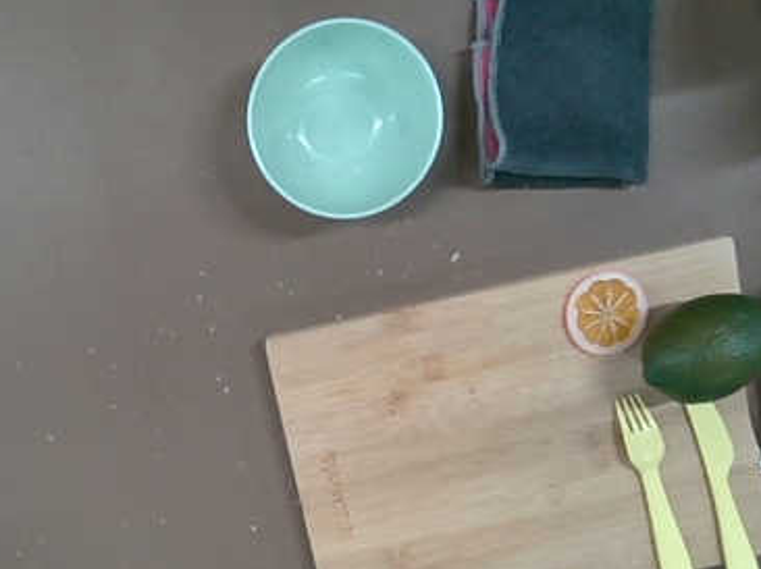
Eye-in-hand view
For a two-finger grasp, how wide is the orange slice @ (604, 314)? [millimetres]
Best guess: 57 millimetres.
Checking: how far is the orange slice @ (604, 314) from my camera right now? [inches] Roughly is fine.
Roughly 22 inches.
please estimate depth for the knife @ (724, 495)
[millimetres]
Approximately 571 millimetres.
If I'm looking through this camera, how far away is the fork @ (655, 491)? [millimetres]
Roughly 570 millimetres from the viewpoint.
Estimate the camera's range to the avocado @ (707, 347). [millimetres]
The camera is 497 millimetres from the avocado @ (707, 347).
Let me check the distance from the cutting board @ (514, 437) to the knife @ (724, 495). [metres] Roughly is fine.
It's about 0.16 metres.
